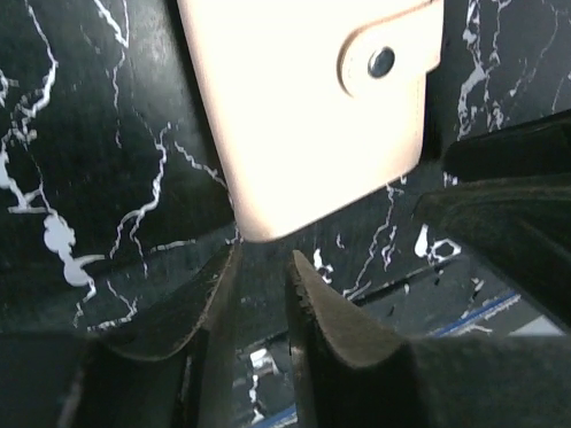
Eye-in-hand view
Looking at the spot at (430, 124) and the spot at (342, 172), what sits nearer the lens is the spot at (342, 172).
Straight-line distance, the spot at (257, 311) to the spot at (342, 172): 80mm.
Depth comparison of the spot at (14, 156) and the spot at (257, 311): the farther is the spot at (257, 311).
